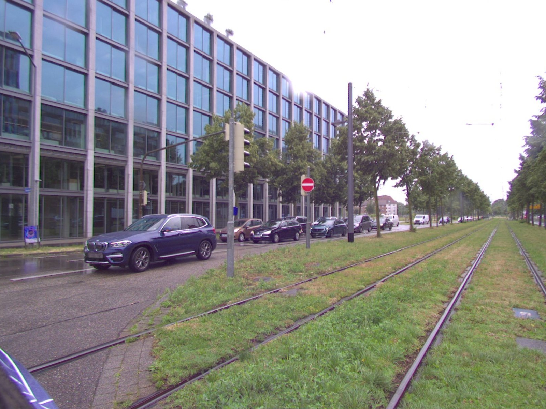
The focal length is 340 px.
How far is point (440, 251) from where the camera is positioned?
15439mm

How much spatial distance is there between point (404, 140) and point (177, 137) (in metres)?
25.5

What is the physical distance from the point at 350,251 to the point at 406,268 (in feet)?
15.8

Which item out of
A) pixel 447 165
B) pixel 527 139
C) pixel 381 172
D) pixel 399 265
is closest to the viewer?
pixel 399 265

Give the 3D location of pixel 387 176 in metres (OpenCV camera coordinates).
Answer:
(7.84, -1.85, 23.01)

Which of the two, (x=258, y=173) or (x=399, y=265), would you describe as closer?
(x=399, y=265)

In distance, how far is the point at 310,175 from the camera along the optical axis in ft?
131

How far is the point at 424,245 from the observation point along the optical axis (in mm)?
19079

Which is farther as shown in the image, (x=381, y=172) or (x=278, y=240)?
(x=381, y=172)

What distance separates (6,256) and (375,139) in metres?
21.0

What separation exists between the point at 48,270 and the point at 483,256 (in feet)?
53.0

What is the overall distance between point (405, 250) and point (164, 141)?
28675 millimetres

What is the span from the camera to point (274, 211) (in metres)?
59.8

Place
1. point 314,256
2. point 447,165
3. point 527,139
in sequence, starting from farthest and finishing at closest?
point 447,165
point 527,139
point 314,256

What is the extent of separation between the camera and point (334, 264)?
10.5 meters

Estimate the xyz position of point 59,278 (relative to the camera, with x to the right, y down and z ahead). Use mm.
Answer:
(-5877, 1988, 9656)

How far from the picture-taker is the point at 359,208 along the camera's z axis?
181 feet

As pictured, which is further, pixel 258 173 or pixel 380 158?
pixel 258 173

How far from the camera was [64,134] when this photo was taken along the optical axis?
94.6ft

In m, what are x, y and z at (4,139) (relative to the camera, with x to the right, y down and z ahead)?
(-19.48, -4.63, 25.63)

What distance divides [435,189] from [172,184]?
31.7 m

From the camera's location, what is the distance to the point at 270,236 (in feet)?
68.4

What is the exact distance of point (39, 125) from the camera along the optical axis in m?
27.2
